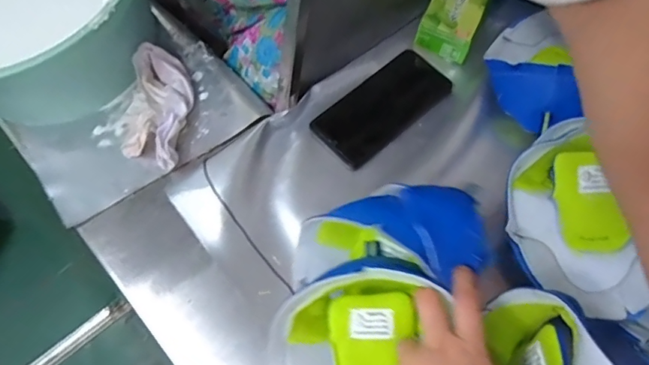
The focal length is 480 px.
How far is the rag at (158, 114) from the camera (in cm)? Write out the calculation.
Opposite edges: (156, 45), (136, 157)
Actual size: about 13.6 cm
Apparent size = sqrt((156 - 136)^2 + (157 - 45)^2) = 114 px
Depth = focal length * actual size / apparent size = 480 * 13.6 / 114 = 57.3 cm
